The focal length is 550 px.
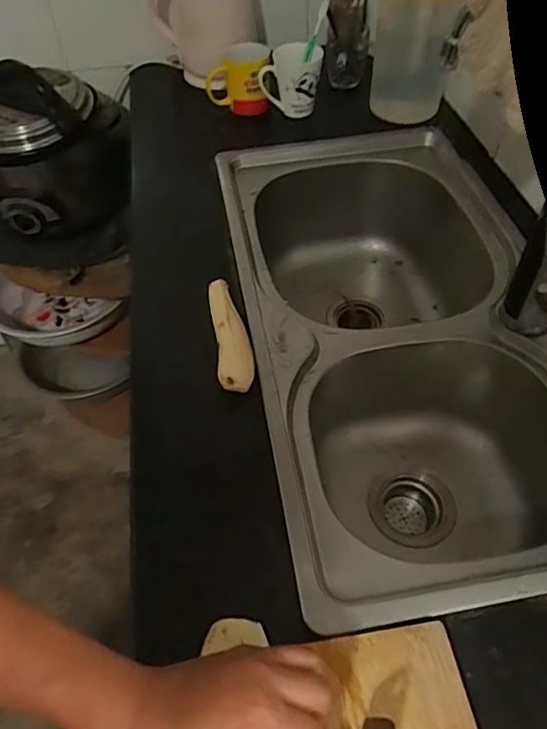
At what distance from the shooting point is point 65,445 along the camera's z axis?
1.42 meters

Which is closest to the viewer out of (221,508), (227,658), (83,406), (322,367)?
(227,658)

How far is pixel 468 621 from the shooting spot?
17.86 inches

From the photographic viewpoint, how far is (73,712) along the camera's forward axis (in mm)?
312

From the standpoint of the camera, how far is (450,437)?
740mm

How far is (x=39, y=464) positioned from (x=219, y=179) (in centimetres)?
93.5

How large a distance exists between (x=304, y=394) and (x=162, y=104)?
2.492 feet

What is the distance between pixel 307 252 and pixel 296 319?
32.0cm

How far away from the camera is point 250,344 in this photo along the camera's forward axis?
0.61 meters

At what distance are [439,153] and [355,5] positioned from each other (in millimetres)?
331

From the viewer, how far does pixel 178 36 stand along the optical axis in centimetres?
96.8

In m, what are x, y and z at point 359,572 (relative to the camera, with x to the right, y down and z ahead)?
(0.079, 0.191, 0.514)

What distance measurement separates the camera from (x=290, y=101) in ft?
2.88

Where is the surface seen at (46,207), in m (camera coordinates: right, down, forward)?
(-0.388, -0.268, 0.928)

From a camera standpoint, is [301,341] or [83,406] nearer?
[301,341]

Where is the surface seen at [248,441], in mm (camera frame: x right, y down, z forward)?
(-26, 79, 569)

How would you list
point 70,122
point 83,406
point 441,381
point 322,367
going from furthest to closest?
point 83,406, point 70,122, point 441,381, point 322,367

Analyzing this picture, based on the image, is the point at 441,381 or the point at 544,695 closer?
the point at 544,695

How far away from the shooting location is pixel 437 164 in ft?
2.76

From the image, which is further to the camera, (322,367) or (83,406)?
(83,406)

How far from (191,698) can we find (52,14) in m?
1.56

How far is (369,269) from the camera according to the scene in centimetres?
96.2

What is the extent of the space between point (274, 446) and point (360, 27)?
800 millimetres
